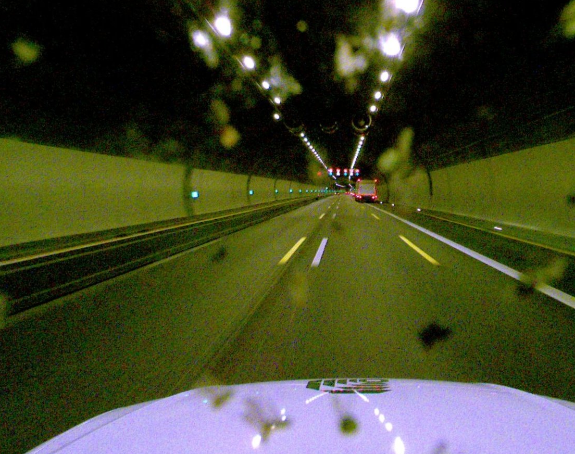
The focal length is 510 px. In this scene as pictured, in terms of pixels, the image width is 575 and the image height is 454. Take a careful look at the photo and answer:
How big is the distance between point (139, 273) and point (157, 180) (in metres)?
17.6

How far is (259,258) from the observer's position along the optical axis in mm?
11733

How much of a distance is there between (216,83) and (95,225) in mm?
8858

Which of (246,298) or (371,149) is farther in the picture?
(371,149)

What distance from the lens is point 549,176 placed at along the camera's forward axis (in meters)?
16.5

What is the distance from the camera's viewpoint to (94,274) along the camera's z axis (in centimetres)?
905

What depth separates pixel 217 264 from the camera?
1103 centimetres

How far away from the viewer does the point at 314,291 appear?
7726 mm

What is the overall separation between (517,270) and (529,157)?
10.7 m

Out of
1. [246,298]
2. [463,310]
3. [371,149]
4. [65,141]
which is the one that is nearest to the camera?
[463,310]

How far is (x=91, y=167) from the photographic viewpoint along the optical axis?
65.7 ft

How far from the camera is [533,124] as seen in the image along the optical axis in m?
16.3

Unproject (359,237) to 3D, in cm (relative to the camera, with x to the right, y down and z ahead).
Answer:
(242, 30, 1642)

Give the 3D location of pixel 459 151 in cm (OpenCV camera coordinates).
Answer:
(984, -423, 2762)

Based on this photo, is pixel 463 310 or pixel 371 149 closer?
pixel 463 310

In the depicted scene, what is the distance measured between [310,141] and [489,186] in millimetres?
40556

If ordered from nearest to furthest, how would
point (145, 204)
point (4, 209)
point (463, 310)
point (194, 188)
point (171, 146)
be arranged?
1. point (463, 310)
2. point (4, 209)
3. point (145, 204)
4. point (171, 146)
5. point (194, 188)

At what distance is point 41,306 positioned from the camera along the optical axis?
24.1 feet

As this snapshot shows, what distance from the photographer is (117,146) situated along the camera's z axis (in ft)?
70.9

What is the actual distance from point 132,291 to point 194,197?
2549 centimetres

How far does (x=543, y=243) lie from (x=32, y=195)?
15372mm

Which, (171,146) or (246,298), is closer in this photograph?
(246,298)

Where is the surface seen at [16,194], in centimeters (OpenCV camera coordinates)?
(-793, -100, 1590)
